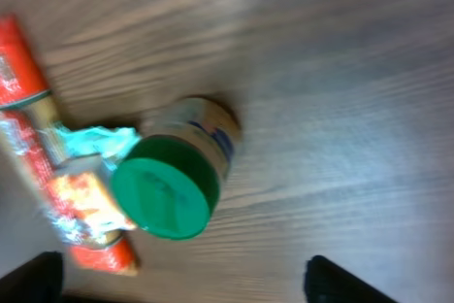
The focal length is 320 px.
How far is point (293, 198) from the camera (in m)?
0.26
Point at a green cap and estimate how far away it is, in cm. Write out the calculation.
Pixel: (163, 181)
Edges: (130, 151), (205, 225)
Span in pixels = √((205 − 130)² + (225 − 151)²) = 105 px
Physical span ≈ 6.2 cm
Depth = focal length × physical span ÷ span in pixels = 320 × 6.2 ÷ 105 = 18.9 cm
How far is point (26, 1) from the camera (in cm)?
24.4
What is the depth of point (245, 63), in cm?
20.9
